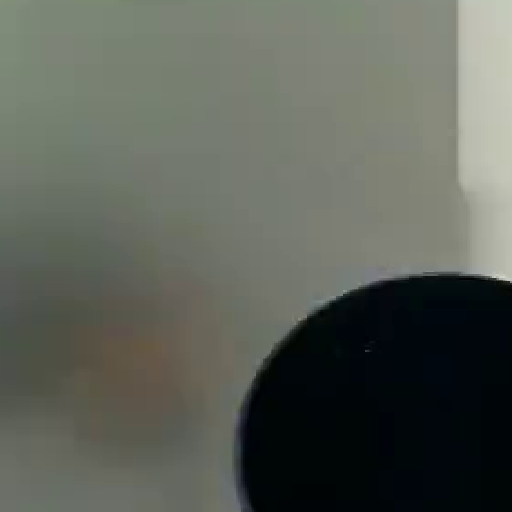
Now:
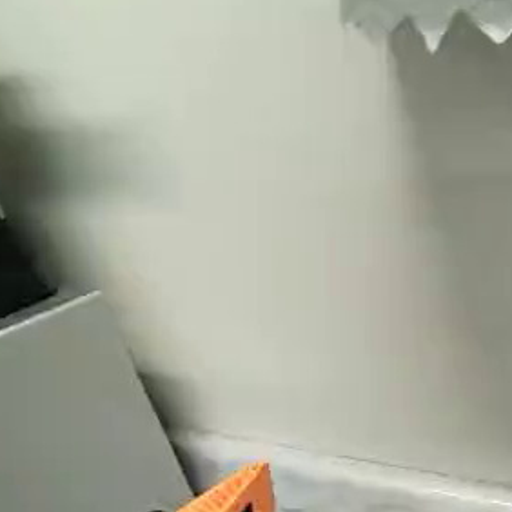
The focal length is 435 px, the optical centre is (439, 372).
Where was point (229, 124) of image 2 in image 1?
out of view
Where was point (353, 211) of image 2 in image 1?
out of view
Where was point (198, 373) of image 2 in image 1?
[503, 184]
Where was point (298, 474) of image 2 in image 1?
out of view
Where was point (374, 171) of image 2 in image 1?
out of view
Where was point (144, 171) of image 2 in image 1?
out of view
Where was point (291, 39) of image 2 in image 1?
out of view
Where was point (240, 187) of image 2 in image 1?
out of view
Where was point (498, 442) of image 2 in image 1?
out of view
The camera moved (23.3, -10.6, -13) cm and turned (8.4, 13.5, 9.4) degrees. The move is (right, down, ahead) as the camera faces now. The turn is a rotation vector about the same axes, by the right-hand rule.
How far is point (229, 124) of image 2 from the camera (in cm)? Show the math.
Match in image 1: out of view, so can't triangulate
Depth ≈ 36.0 cm
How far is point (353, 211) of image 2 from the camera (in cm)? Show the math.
Match in image 1: out of view, so can't triangulate
Depth ≈ 37.0 cm
